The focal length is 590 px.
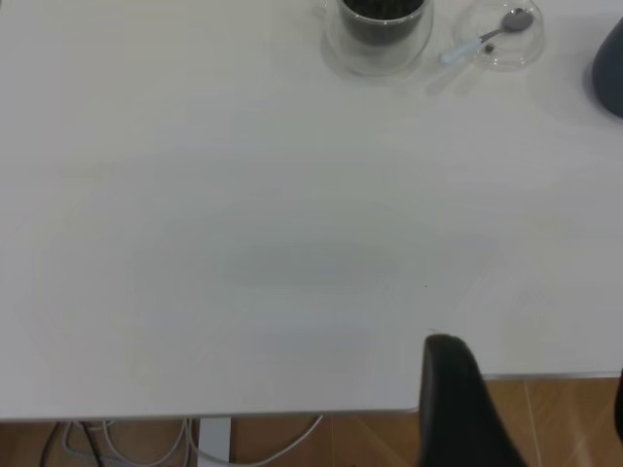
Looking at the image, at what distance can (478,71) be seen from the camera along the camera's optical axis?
58.1cm

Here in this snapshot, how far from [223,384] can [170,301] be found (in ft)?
0.269

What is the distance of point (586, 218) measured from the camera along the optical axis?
0.516 meters

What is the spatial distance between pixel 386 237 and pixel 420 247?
29mm

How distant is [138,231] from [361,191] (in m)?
0.196

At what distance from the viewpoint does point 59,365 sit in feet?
1.524

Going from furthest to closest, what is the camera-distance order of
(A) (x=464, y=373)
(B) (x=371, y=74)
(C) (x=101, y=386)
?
(B) (x=371, y=74) > (C) (x=101, y=386) > (A) (x=464, y=373)

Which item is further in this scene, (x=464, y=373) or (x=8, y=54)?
(x=8, y=54)

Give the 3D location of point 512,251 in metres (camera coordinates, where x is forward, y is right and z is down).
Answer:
(0.503, 0.163, 0.009)

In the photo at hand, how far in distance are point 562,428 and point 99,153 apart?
1.096 metres

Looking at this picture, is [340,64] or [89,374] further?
[340,64]

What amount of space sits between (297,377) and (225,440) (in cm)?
87.0

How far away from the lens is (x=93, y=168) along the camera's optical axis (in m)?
0.537

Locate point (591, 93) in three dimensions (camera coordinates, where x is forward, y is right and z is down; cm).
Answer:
(57.0, 25.8, -13.9)

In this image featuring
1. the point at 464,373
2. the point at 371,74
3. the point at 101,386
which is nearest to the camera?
the point at 464,373

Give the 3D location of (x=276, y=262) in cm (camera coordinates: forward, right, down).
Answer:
(50.0, -3.5, 1.8)

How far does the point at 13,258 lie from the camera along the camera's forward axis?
1.645 feet

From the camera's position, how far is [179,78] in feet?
1.900

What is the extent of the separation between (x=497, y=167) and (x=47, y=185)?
40.0 cm

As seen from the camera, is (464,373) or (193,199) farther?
(193,199)

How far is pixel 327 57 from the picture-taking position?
590mm

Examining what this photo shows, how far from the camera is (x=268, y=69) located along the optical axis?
1.916ft

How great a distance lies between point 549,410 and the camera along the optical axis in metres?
1.259
